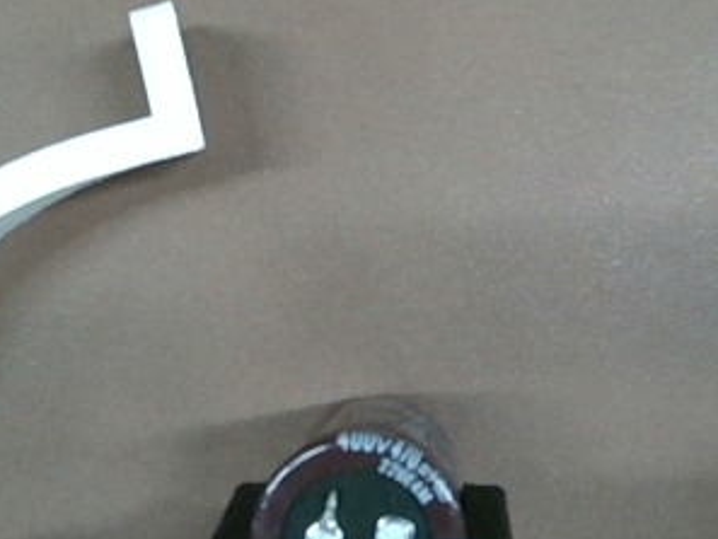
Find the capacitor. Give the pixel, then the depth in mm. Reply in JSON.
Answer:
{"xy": [359, 532], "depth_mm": 129}

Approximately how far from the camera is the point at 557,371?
18.1 centimetres

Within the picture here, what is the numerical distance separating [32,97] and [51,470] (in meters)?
0.067

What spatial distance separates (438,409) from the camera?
0.587 ft

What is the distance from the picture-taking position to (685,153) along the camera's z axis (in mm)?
183

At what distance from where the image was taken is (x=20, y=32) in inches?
6.87

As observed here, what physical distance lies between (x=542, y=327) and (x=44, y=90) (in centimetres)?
10.3

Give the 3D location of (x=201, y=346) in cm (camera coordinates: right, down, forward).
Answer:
(-2.9, 1.4, 17.6)

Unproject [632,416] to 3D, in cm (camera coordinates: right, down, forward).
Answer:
(5.4, 2.9, 18.2)

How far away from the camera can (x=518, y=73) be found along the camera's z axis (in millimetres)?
181

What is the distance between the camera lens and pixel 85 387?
174mm

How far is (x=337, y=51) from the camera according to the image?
17.8cm

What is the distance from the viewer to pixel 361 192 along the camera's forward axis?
0.178m

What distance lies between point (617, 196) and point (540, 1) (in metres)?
0.042

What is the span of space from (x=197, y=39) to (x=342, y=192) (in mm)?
39
